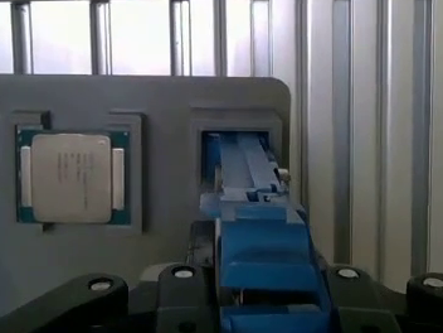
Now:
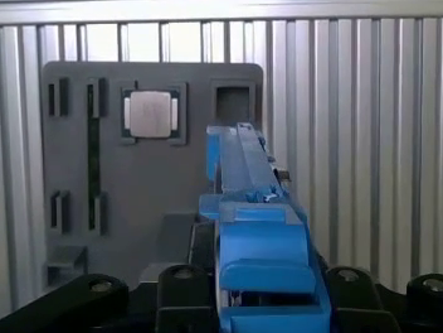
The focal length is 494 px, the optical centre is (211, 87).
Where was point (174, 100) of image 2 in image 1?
[118, 151]
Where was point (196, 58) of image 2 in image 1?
[163, 68]
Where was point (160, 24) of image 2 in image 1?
[93, 3]
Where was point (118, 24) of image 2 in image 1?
[14, 3]
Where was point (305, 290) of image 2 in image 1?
on the gripper
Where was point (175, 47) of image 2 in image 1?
[121, 47]
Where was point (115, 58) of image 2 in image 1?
[8, 68]
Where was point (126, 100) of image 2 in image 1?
[24, 150]
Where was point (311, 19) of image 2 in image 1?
out of view
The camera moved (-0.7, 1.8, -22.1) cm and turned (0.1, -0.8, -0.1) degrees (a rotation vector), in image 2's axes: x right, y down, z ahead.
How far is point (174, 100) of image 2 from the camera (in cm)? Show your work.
Same point in image 1: (118, 151)
Lens distortion: small
Without the rotation = (118, 151) rotated by (-0.1, 0.8, 0.1) degrees = (125, 152)
Disparity in y = 152 - 100 = 52 px
Pixels from centre = 152 - 87 = 65 px
Depth = (focal length · move down - pixels from centre · move ahead) / disparity = (494 · 1.8 - 65 · (-22.1)) / 52 = (889.2 - (-1436.5)) / 52 = 2325.7 / 52 = 44.7 cm
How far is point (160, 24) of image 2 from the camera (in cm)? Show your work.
Same point in image 1: (93, 3)
Lens distortion: small
Without the rotation = (93, 3) rotated by (-0.1, 0.8, 0.1) degrees = (100, 4)
Disparity in x = 100 - 160 = -60 px
Pixels from centre = 100 - 211 = -111 px
Depth = (focal length · move right - pixels from centre · move ahead) / disparity = (494 · (-0.7) - (-111) · (-22.1)) / (-60) = (-345.8 - 2453.1) / (-60) = -2798.9 / (-60) = 46.6 cm
